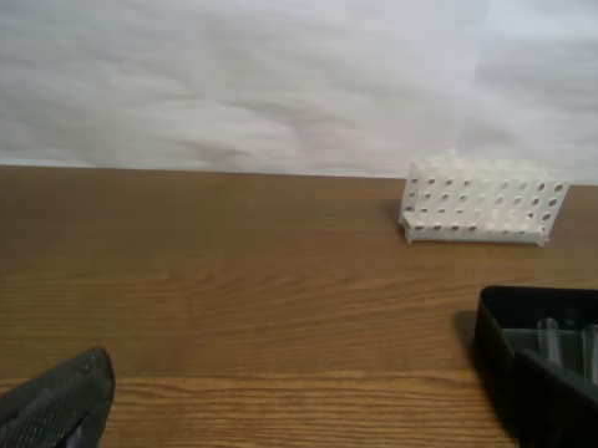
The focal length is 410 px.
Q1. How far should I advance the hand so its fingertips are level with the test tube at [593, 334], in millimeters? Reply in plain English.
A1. The along-axis distance from the fingertips to the test tube at [593, 334] works out to 229 millimeters.

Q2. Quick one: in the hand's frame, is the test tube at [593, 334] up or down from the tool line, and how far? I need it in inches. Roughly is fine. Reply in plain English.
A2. The TCP, moving up or down in the end effector's frame to center on the test tube at [593, 334], needs to go 7 inches down.

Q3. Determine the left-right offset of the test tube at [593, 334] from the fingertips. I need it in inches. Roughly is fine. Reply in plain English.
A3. The horizontal offset in the image from the tool tip to the test tube at [593, 334] is 10 inches right.

